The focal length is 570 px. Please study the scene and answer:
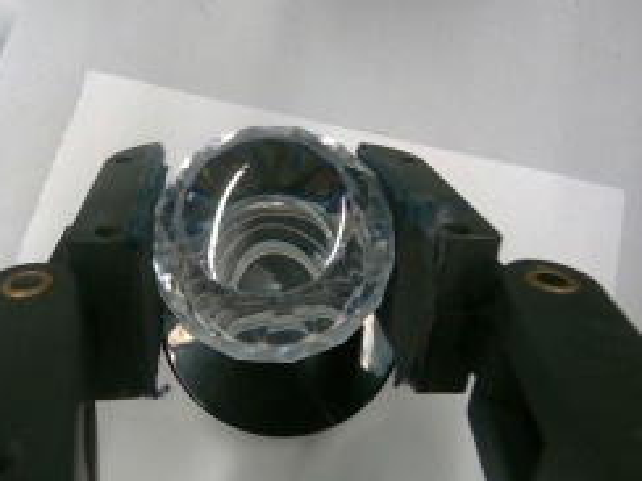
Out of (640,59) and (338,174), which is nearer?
(338,174)

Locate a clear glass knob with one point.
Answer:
[274,243]

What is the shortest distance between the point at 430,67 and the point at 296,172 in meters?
0.098

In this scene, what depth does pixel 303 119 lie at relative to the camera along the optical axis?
0.504ft

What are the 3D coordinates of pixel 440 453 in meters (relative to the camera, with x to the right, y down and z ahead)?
(0.026, 0.047, 0.132)

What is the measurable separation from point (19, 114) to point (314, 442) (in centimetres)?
11.7

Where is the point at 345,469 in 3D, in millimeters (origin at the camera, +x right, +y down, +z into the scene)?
(5, 51, 130)

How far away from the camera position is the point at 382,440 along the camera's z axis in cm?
13.2

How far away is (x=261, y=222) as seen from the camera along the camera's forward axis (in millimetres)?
77

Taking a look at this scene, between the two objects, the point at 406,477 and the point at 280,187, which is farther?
the point at 406,477

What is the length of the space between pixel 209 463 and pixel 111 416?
0.083ft

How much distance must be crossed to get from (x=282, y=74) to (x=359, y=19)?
0.091 ft

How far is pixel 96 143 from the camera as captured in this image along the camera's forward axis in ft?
0.486

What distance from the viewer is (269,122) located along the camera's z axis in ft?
0.501

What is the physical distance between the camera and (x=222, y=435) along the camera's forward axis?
0.425 ft

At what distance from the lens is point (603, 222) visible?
15.0 cm

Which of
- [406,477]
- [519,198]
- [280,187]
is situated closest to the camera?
[280,187]

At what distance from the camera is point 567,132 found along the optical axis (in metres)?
0.157
